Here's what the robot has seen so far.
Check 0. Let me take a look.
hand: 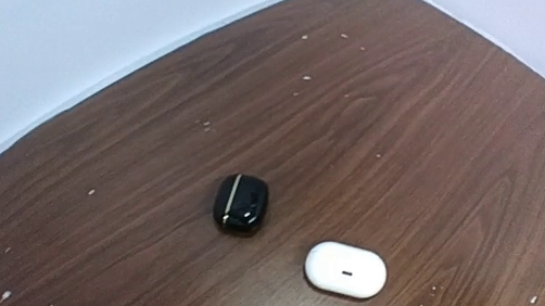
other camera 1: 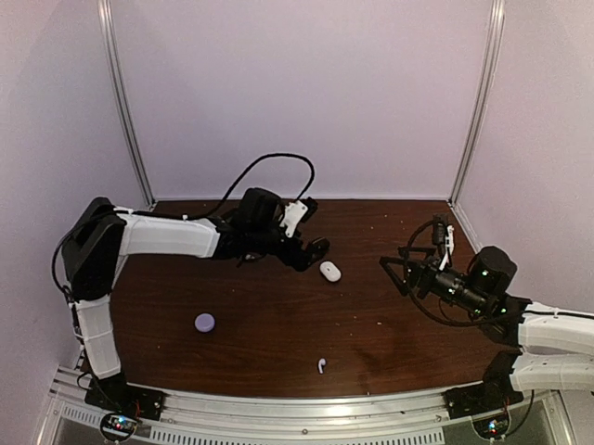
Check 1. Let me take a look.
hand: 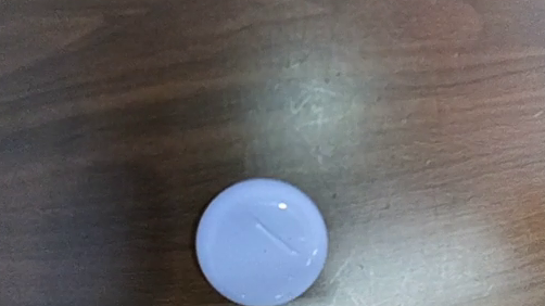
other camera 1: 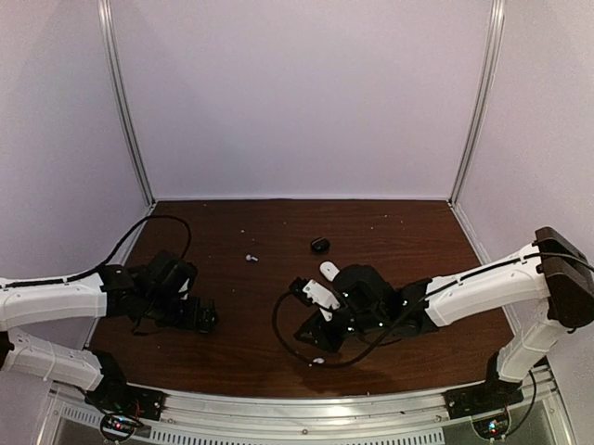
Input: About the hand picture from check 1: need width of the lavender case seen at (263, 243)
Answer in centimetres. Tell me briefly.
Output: Edge to edge, the lavender case seen at (263, 243) spans 4.9 centimeters.
